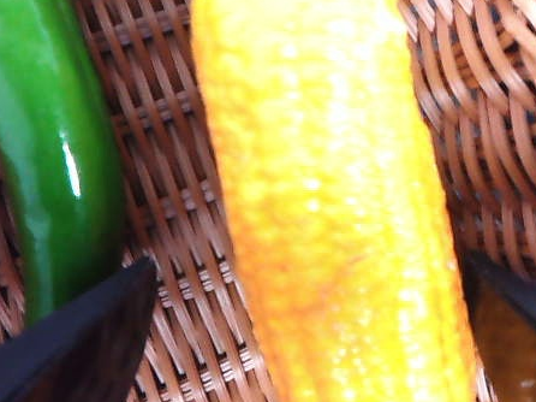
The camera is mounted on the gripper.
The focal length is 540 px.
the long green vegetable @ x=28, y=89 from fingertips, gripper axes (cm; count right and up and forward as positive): [-5.9, 4.1, 0.3]
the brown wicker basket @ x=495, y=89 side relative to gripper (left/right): right
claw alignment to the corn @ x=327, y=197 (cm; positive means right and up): [0.2, 2.7]
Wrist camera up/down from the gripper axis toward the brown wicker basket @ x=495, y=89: up
